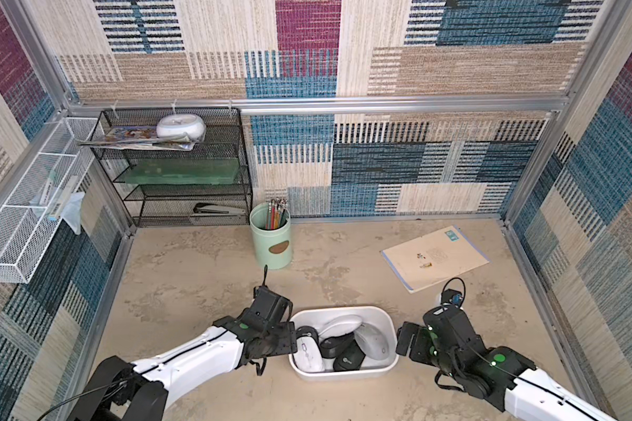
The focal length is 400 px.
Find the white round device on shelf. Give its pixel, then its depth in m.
(176, 126), 0.912 m
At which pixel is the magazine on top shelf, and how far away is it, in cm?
(118, 136), 92.9 cm
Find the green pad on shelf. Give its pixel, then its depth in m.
(139, 172), 1.007 m
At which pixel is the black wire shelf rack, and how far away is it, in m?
(178, 166), 1.096 m
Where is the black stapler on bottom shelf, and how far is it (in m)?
(201, 208), 1.117 m
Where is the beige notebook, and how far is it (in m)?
(421, 263), 1.122 m
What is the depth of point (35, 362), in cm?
84.5
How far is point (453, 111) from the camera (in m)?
1.006
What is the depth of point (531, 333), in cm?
99.2
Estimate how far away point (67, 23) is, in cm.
81.6
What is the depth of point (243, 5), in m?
0.795
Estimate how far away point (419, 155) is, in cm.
111.1
